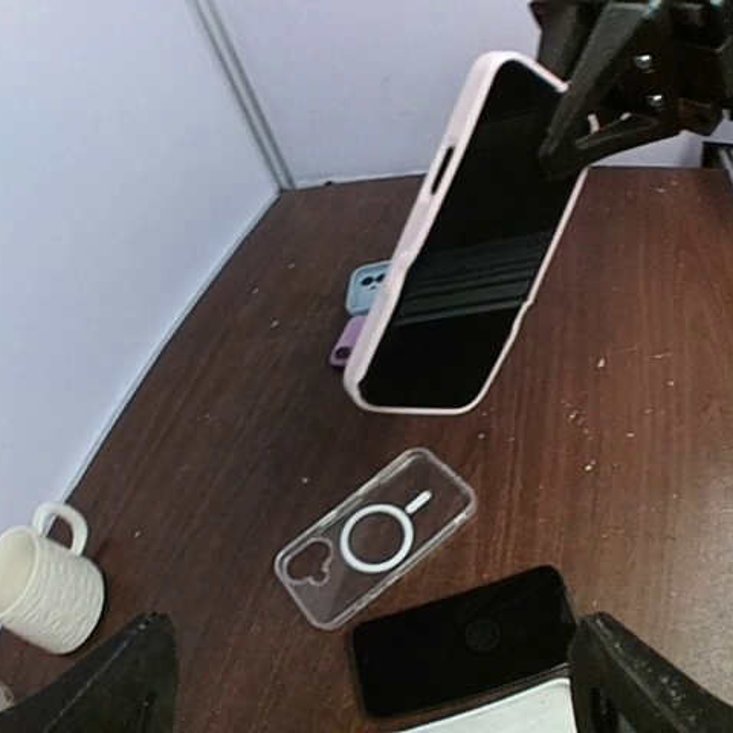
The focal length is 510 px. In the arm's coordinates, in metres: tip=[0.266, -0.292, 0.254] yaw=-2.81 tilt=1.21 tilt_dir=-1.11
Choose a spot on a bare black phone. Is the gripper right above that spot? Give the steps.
Bare black phone: pixel (500, 634)
Going straight down, the gripper lands at: (500, 729)
Offset right in the image: about 0.006 m
Offset up in the image: about 0.063 m
Image right, in the arm's axes = (cos(yaw), sin(yaw)) = (cos(-2.81), sin(-2.81)) = (-0.946, -0.326)
Image up, in the arm's axes = (-sin(yaw), cos(yaw)) = (0.326, -0.946)
Move = offset right * image right + offset up * image up = 0.006 * (-0.946, -0.326) + 0.063 * (0.326, -0.946) = (0.015, -0.062) m
Target = tip + move = (0.266, -0.292) + (0.015, -0.062) = (0.281, -0.354) m
Length of the move = sqrt(0.015^2 + (-0.062)^2) = 0.064 m
Lined up (within 0.02 m)? 0.064 >= 0.02, so no
